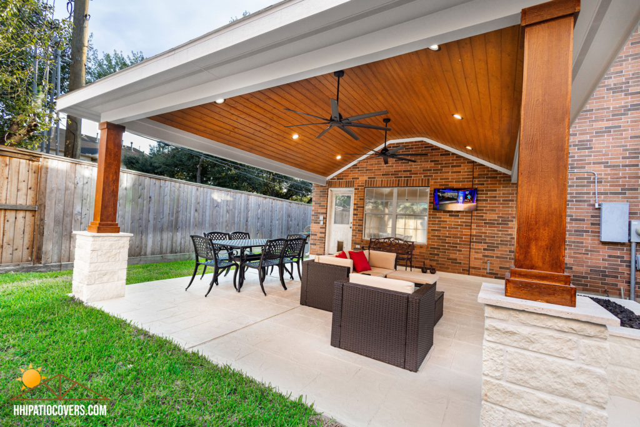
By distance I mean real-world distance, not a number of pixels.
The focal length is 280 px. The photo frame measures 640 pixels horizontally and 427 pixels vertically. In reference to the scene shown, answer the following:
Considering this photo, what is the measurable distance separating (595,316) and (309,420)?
151 centimetres

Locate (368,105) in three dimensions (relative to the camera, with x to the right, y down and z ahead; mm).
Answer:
(789, -1751, 4566)

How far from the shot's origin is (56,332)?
258 cm

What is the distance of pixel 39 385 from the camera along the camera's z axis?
1.82m

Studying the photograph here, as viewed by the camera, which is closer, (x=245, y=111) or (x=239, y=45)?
(x=239, y=45)

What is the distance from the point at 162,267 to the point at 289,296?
3194 mm

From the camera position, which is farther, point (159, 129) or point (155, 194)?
point (155, 194)

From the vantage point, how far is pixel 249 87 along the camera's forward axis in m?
2.78

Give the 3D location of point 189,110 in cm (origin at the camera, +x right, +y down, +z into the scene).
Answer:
(-195, -153, 420)

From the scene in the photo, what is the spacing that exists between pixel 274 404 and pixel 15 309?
3.18 meters

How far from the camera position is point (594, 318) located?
116 centimetres

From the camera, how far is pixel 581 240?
15.4ft

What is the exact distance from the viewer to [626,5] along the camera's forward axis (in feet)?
4.90

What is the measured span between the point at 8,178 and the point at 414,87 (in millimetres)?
6046

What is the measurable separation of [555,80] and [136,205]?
22.2 feet

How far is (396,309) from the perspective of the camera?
237 cm

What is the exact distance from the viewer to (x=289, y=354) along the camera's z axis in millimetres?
2451

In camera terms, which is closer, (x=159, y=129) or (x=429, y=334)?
(x=429, y=334)

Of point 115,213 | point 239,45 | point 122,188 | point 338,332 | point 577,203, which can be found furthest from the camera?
point 122,188

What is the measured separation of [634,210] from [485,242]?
2.27 m

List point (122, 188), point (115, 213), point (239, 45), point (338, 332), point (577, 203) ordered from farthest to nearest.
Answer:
point (122, 188) > point (577, 203) > point (115, 213) > point (338, 332) > point (239, 45)

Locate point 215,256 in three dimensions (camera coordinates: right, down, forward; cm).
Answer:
(-154, 64, 413)

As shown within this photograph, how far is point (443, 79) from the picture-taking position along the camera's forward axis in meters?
3.29
